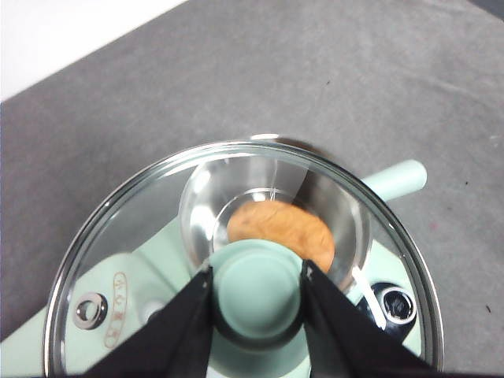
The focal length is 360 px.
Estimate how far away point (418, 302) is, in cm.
15.7
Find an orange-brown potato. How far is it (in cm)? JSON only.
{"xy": [279, 222], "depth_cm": 19.1}
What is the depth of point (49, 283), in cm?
38.1
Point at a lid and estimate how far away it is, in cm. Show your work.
Location: (167, 251)
Opposite edges: (65, 256), (422, 259)
Apparent size = √((422 − 65)² + (259 − 256)²) = 357 px
Real size ≈ 15.6 cm
Depth = focal length × real size / apparent size = 360 × 15.6 / 357 = 15.7 cm
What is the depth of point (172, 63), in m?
0.543
